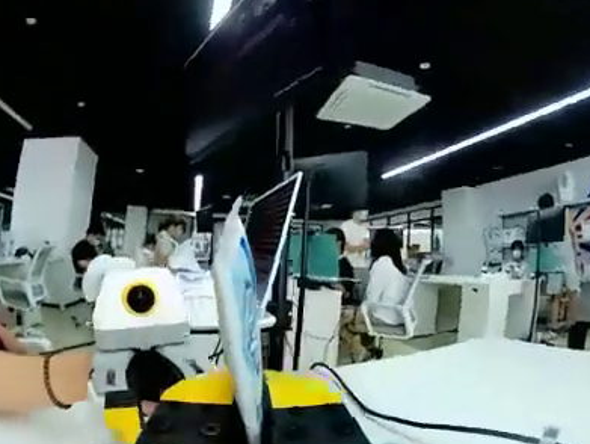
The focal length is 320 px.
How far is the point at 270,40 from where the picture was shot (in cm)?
58.0

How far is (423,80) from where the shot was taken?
10.227ft

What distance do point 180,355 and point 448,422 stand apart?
378mm

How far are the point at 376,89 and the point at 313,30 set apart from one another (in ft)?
9.492

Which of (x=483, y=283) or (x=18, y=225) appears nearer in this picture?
(x=483, y=283)

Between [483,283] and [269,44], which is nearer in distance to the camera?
[269,44]

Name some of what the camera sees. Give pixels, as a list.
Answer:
- tube (239,290)

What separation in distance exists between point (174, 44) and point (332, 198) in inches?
85.55

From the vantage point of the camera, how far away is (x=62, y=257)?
140.41 inches

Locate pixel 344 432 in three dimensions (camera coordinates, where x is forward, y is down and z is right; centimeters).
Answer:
(6.8, 5.3, 1.5)

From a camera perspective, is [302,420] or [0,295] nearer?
[302,420]

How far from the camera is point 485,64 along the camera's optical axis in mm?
2575

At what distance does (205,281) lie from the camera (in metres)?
0.700

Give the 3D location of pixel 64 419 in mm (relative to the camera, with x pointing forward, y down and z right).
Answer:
(267, 252, -282)

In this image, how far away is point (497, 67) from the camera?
8.397 feet

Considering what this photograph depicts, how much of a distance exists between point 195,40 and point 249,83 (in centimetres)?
255.7

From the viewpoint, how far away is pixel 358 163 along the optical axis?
2.113 metres

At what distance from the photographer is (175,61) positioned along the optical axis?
9.494 ft
